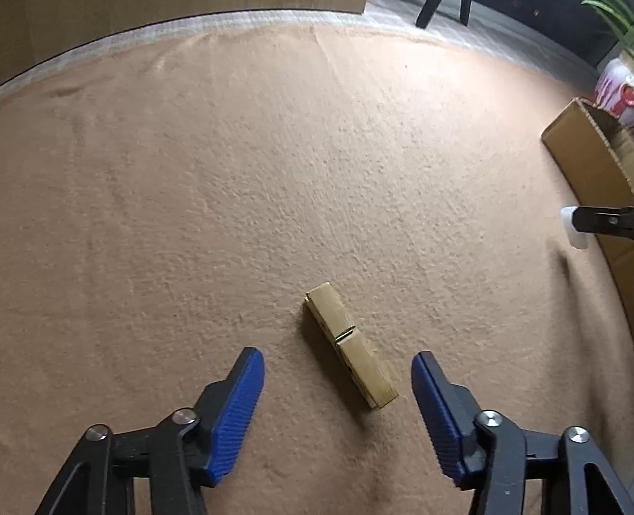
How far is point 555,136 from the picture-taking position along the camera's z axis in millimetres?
238

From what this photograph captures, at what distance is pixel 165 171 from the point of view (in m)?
0.160

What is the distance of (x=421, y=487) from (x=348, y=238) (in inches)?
5.26

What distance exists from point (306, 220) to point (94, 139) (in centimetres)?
15.5

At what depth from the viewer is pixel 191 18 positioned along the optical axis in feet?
0.785

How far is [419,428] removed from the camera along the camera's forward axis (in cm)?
13.0

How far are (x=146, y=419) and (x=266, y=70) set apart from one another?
0.236m

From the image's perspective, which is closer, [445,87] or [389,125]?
[389,125]

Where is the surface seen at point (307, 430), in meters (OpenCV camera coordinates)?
(-0.005, 0.075, 0.123)

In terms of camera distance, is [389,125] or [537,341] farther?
[389,125]

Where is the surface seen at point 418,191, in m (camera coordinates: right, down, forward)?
(0.062, -0.041, 0.186)

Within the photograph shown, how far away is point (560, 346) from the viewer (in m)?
0.162

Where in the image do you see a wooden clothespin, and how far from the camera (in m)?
(350, 345), 0.130 m

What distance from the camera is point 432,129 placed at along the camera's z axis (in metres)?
0.215

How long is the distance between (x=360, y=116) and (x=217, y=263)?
14.0 cm

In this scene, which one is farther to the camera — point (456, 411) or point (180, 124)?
point (180, 124)

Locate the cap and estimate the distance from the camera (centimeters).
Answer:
[569,228], 19.1 centimeters

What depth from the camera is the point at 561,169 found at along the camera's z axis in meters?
0.244

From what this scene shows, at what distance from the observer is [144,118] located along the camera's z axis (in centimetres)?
17.3

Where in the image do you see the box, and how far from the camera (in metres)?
(600, 169), 0.195 metres
